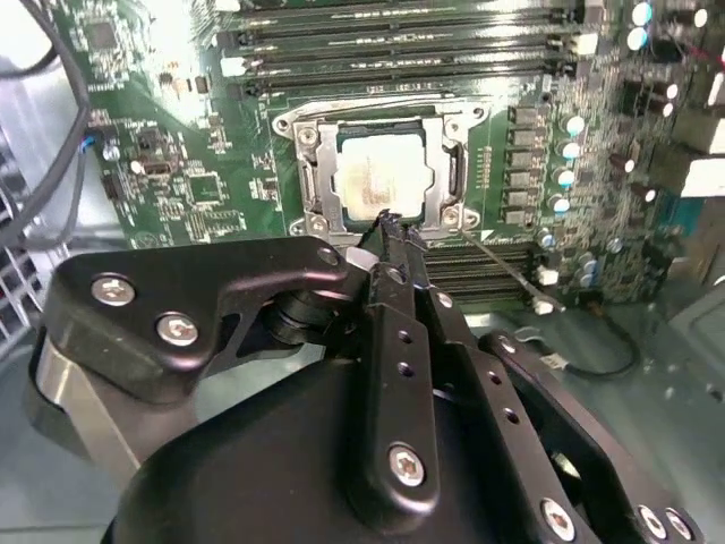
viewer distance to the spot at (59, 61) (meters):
0.211
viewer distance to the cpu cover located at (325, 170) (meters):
0.220
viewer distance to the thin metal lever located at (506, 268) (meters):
0.253
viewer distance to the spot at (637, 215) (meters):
0.241
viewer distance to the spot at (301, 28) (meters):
0.192
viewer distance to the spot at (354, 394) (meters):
0.079
